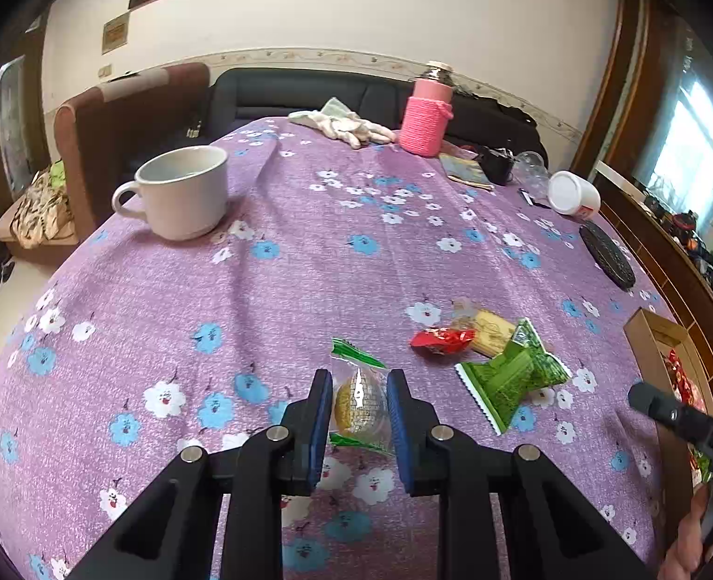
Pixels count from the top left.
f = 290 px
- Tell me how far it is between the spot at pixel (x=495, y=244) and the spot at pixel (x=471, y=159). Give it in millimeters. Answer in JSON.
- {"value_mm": 316}
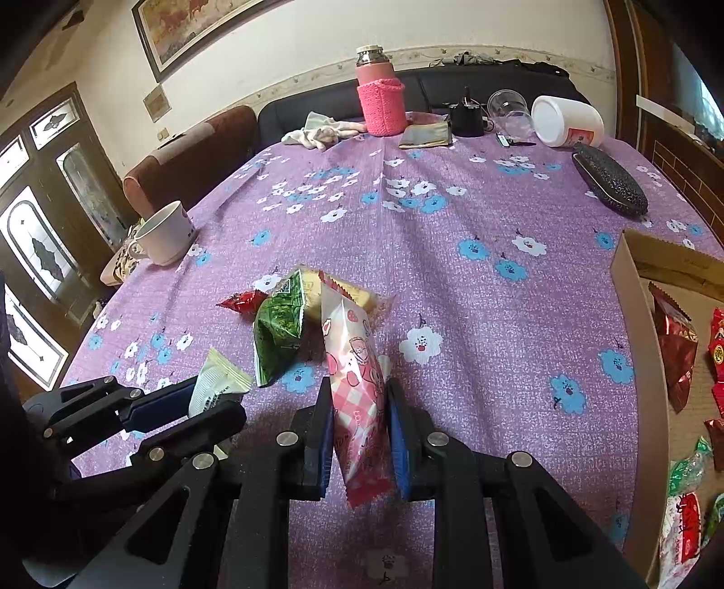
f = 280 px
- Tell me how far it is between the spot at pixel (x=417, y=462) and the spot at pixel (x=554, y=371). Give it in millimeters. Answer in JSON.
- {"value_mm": 104}
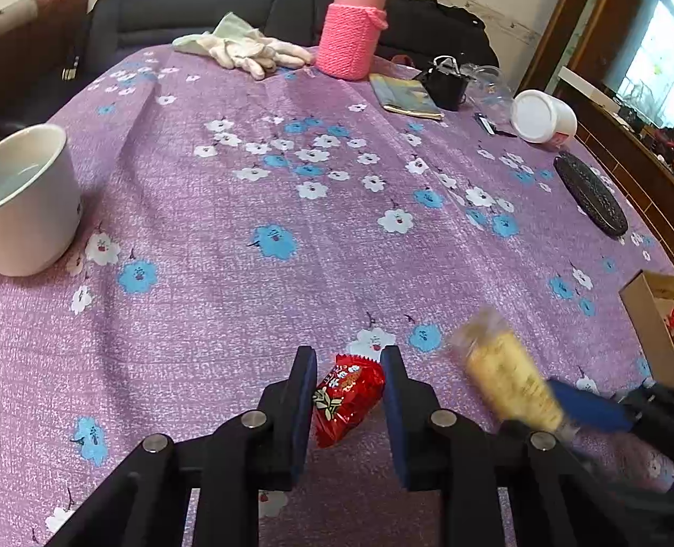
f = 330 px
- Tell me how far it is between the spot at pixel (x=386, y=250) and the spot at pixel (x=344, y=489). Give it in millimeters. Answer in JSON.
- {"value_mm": 144}
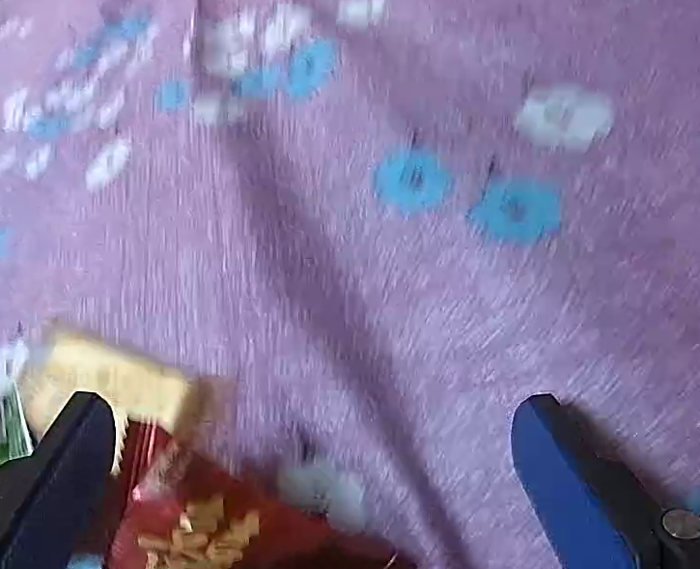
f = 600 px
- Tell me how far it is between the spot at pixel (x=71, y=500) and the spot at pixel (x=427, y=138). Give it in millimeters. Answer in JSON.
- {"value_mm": 135}
